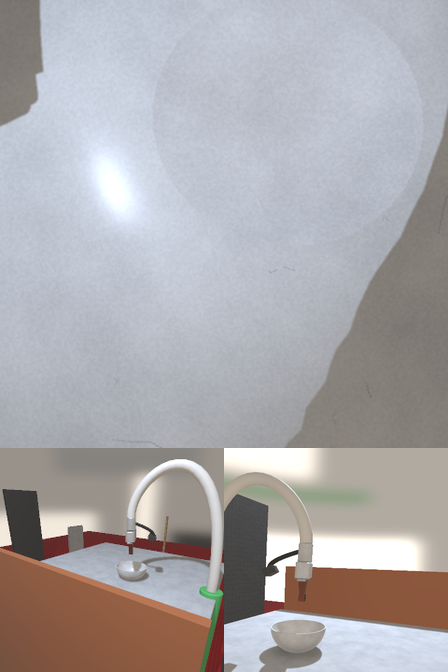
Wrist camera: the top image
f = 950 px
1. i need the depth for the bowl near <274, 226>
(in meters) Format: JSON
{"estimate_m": 0.236}
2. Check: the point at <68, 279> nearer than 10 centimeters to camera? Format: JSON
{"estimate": false}
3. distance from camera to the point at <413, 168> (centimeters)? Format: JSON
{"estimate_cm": 22.4}
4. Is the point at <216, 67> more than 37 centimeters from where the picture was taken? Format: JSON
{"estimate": false}
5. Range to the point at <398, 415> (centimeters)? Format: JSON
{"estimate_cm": 22.3}
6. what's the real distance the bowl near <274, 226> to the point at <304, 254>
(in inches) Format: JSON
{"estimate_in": 0.4}
